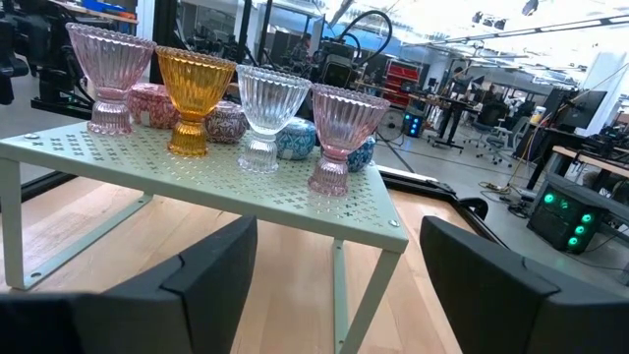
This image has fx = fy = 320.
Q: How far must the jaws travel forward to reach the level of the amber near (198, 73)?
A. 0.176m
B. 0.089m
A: A
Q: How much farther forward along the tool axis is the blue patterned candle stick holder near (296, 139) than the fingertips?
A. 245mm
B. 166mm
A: A
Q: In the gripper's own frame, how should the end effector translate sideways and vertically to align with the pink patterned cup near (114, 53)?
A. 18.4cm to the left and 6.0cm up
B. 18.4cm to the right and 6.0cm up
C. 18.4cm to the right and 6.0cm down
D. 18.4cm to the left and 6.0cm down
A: A
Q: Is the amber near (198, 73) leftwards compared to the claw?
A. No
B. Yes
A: B
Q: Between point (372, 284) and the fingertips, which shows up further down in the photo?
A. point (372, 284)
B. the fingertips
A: A
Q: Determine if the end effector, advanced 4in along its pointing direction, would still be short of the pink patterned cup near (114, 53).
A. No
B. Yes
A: B
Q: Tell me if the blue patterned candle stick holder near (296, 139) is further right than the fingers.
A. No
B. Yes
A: A
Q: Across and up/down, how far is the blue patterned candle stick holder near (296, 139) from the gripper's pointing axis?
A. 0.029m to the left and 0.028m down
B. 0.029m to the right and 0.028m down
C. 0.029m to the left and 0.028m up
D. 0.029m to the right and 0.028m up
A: A
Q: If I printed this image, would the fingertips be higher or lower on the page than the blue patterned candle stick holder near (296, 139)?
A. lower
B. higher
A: A
